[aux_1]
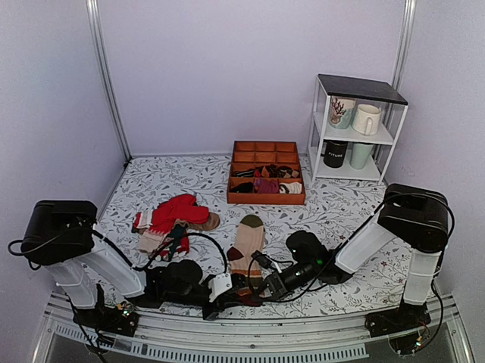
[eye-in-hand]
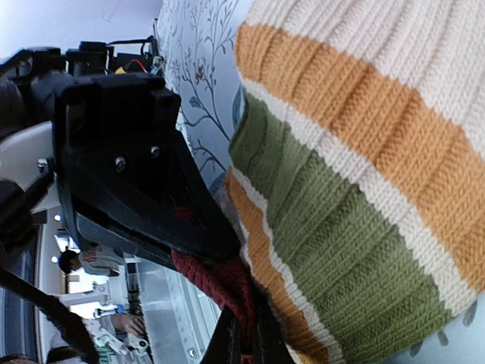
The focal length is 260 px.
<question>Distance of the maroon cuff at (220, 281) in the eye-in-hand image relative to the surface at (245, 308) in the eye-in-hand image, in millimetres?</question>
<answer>15 millimeters.</answer>
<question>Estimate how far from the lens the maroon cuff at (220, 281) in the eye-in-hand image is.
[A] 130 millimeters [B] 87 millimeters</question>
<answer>[B]</answer>
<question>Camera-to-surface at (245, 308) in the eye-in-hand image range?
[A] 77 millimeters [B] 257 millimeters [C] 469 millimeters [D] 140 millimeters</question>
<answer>[A]</answer>
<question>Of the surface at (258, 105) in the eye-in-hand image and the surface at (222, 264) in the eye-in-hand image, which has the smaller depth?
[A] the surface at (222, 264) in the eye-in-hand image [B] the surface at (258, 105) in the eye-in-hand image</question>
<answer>[B]</answer>
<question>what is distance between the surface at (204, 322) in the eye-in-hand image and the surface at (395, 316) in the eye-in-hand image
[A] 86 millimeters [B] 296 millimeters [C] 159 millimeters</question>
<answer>[C]</answer>
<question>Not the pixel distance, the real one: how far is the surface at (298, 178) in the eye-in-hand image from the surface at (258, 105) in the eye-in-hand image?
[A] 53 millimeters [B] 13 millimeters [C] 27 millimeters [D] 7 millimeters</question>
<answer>[C]</answer>
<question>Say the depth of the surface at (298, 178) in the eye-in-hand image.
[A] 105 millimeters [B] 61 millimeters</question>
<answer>[B]</answer>
